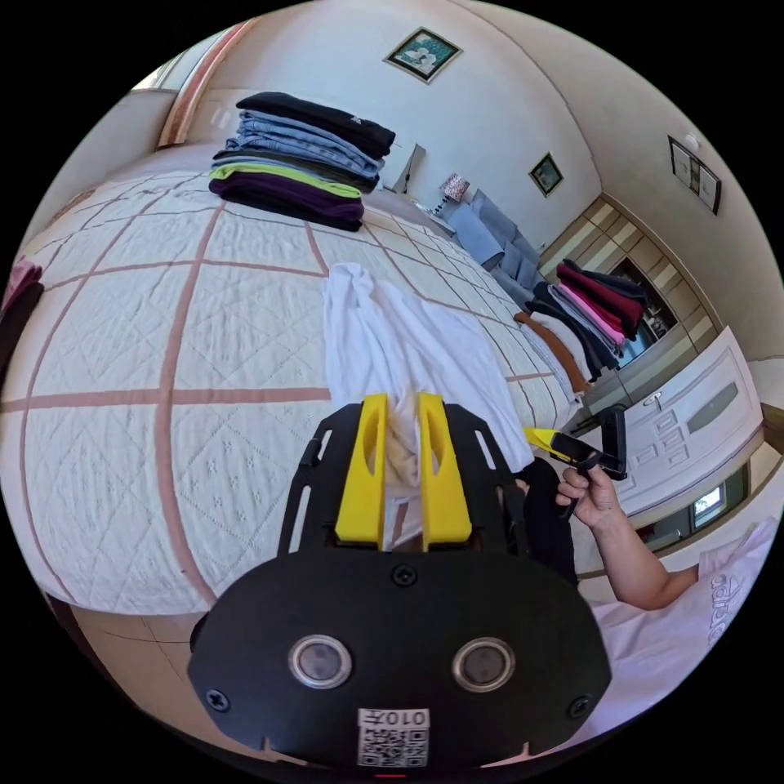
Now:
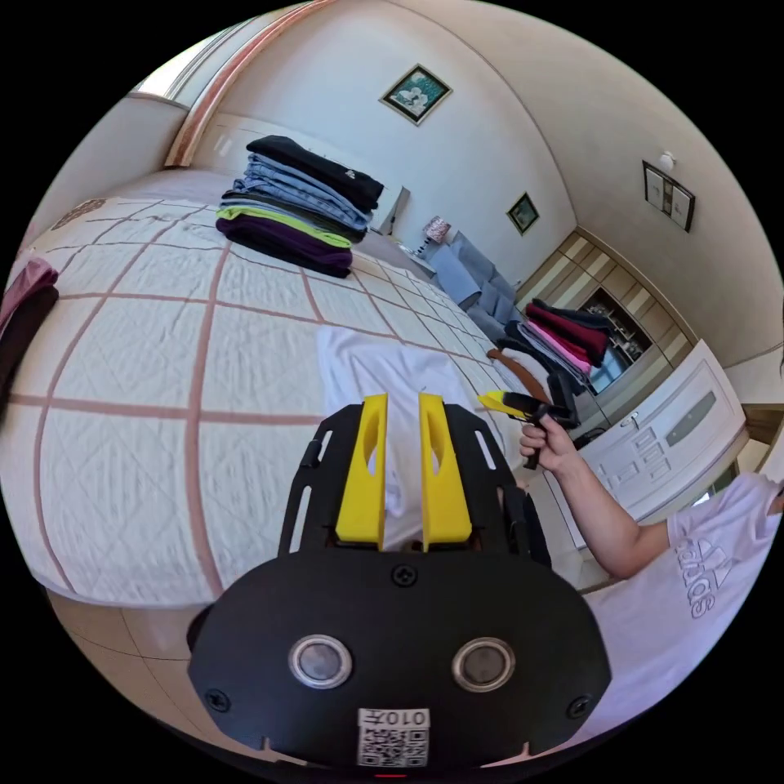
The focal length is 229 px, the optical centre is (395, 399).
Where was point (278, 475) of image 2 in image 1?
[270, 468]
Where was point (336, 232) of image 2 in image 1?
[344, 181]
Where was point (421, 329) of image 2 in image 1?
[444, 286]
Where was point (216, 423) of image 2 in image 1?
[191, 405]
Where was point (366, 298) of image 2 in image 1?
[380, 251]
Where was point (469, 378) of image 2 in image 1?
[497, 341]
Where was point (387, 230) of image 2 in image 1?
[401, 188]
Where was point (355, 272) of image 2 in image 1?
[367, 226]
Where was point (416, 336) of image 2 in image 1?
[438, 293]
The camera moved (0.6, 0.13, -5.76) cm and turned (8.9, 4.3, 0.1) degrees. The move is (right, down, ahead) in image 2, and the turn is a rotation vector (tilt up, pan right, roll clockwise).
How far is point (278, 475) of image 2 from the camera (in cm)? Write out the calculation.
Match in image 1: (270, 468)
Lens distortion: too large to triangulate
Estimated depth ≈ 18.9 cm
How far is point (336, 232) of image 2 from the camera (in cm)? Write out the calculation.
Match in image 1: (344, 181)
Lens distortion: too large to triangulate
Estimated depth ≈ 49.6 cm
